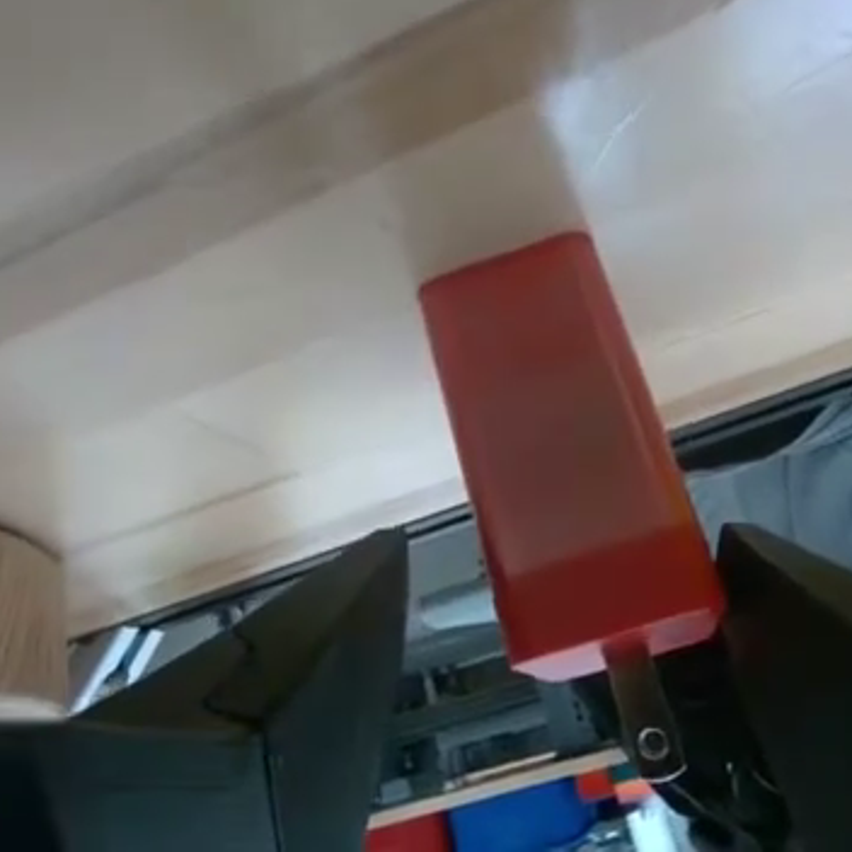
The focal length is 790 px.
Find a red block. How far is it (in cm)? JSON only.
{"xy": [606, 586], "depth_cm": 9.4}
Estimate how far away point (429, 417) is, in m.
0.158
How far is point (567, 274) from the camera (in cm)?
11.0
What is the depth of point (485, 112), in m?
0.088
